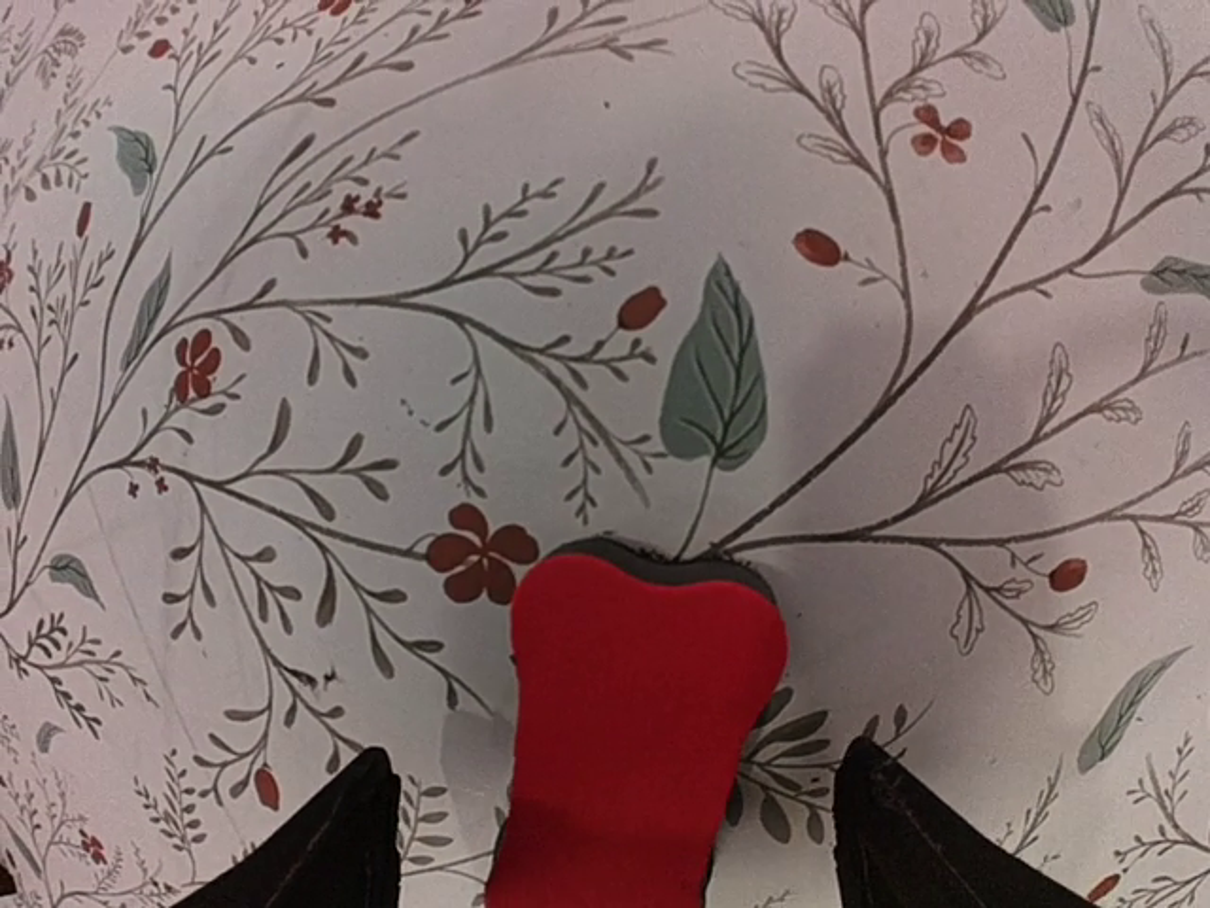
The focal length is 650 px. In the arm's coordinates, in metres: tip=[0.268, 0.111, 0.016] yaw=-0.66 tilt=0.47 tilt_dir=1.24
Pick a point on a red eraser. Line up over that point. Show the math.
Red eraser: at (649, 676)
Going straight down, the gripper lands at: (616, 781)
Error right in the picture: about 0.006 m
Error up in the picture: about 0.022 m
Picture right, in the arm's axes = (cos(yaw), sin(yaw)) = (cos(-0.66), sin(-0.66)) = (0.790, -0.613)
Picture up, in the arm's axes = (-sin(yaw), cos(yaw)) = (0.613, 0.790)
Move = error right * picture right + error up * picture up = 0.006 * (0.790, -0.613) + 0.022 * (0.613, 0.790) = (0.018, 0.014) m
Goal = tip + move = (0.268, 0.111) + (0.018, 0.014) = (0.286, 0.125) m
Distance to move = sqrt(0.018^2 + 0.014^2) = 0.023 m
Lined up before moving (within 0.02 m)? 0.023 >= 0.02, so no
